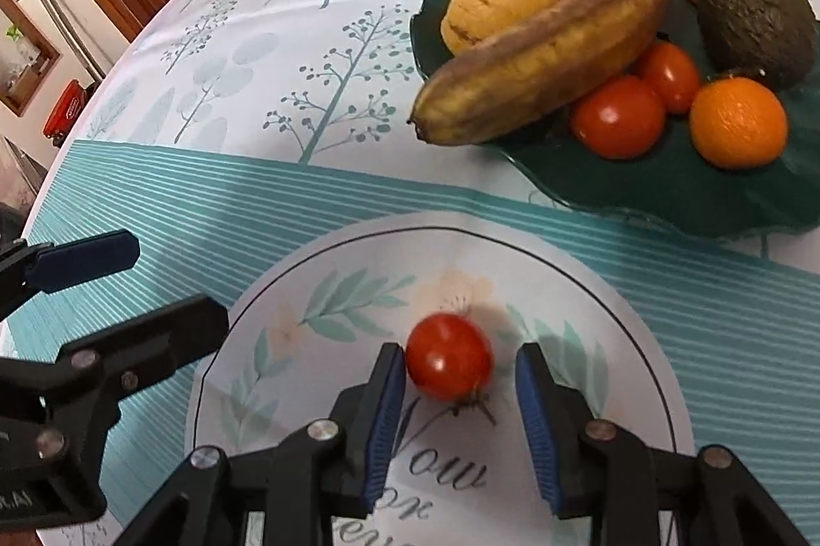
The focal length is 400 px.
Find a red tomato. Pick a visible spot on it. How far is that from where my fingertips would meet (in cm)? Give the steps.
Where the fingertips would meet: at (463, 359), depth ≈ 12.9 cm
Red tomato: at (449, 353), depth ≈ 11.0 cm
Ahead = object depth - fingertip depth = 11.0 - 12.9 = -1.9 cm
Right of the fingertips ≈ -0.4 cm
Down from the fingertips ≈ -0.7 cm
Total distance = sqrt(ahead^2 + right^2 + down^2) = sqrt((-1.9)^2 + (-0.4)^2 + (-0.7)^2) = 2.1 cm
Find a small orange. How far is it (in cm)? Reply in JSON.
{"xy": [739, 125], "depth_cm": 10.9}
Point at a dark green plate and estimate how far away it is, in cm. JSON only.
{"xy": [671, 185], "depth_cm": 13.0}
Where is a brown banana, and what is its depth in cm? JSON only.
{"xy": [529, 70], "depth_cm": 10.8}
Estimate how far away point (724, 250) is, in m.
0.128
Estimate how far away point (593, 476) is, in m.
0.068
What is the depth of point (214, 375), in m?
0.145
